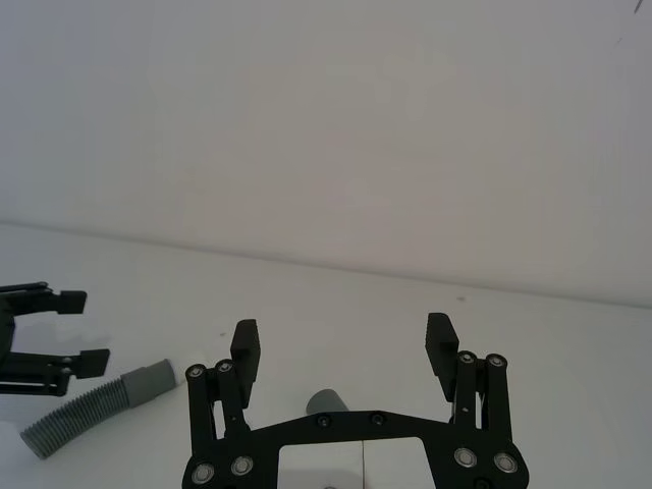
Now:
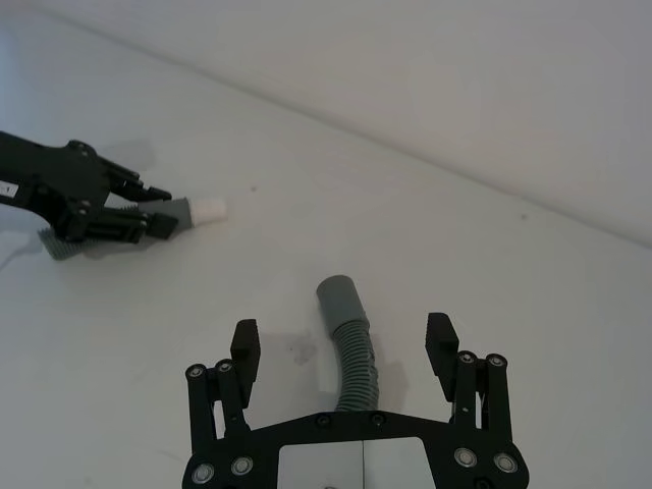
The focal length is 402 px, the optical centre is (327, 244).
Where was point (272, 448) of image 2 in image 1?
on the gripper
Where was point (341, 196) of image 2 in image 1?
[304, 321]
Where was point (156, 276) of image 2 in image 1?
[149, 441]
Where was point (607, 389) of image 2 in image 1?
[580, 429]
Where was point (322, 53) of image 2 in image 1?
[256, 206]
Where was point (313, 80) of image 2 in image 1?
[252, 229]
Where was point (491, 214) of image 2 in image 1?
[433, 304]
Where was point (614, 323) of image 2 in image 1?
[562, 369]
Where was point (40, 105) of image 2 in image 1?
out of view
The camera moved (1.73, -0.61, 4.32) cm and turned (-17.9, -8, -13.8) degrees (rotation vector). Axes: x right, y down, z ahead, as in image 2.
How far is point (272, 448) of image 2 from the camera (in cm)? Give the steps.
Same point in image 1: it moves with the camera, so can't triangulate
Depth ≈ 10.2 cm
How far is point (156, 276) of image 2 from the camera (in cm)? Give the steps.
Same point in image 1: (149, 441)
Lens distortion: small
Without the rotation = (149, 441) rotated by (17.9, 8, 13.8) degrees = (201, 263)
Shift in x = 201 − 156 = 45 px
Pixels from centre = 201 − 327 = -126 px
Depth = (focal length × move right − pixels from centre × move ahead) ÷ shift = (402 × 1.73 − (-126) × 4.32) ÷ 45 = (695.46 − (-544.32)) ÷ 45 = 1239.78 ÷ 45 = 27.6 cm
